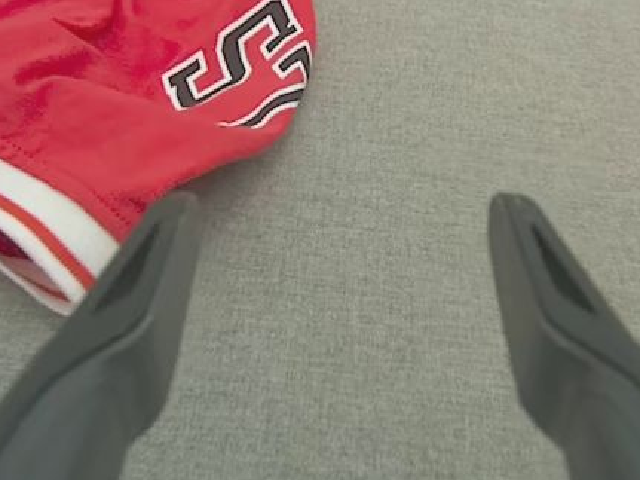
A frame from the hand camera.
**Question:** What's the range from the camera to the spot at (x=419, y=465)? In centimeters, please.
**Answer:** Approximately 18.8 cm.

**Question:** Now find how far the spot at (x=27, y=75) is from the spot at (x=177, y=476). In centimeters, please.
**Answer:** Approximately 12.0 cm.

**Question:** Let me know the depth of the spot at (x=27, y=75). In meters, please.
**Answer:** Approximately 0.208 m.

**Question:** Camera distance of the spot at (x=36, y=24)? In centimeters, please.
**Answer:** Approximately 22.2 cm.

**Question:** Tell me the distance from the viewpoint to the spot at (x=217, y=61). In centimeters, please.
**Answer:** Approximately 27.1 cm.

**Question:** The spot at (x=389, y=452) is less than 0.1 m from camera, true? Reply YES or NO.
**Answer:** NO.

